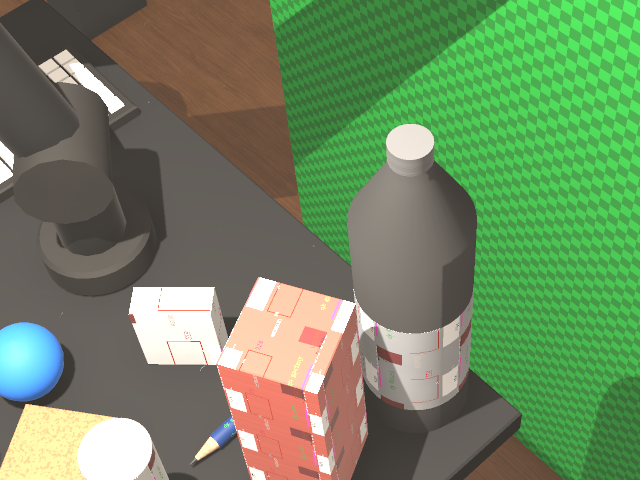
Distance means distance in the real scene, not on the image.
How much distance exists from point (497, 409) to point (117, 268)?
35.6 cm

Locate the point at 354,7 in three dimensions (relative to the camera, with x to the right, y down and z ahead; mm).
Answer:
(43, -292, 1419)

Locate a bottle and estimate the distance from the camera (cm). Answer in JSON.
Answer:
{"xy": [413, 285], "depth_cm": 75.5}

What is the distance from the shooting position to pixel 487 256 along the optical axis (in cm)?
153.5

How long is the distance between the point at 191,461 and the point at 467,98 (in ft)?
2.005

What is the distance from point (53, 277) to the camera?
1.035 m

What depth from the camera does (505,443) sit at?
182.4 centimetres

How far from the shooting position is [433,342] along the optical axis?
81.7cm

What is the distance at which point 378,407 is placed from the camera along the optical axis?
92.0 centimetres

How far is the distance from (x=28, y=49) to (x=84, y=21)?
1222 mm

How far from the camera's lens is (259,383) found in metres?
0.754

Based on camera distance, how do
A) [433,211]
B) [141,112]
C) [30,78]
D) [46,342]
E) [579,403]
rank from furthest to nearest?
[579,403] → [141,112] → [46,342] → [30,78] → [433,211]

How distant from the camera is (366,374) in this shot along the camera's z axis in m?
0.899

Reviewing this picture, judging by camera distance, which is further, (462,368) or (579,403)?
(579,403)

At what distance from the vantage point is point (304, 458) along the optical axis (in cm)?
82.7

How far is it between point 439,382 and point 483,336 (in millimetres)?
844

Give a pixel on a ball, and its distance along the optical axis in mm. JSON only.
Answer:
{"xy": [28, 361], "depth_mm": 929}

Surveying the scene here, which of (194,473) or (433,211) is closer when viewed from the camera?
(433,211)

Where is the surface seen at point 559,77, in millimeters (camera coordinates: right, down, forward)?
(249, -169, 1176)
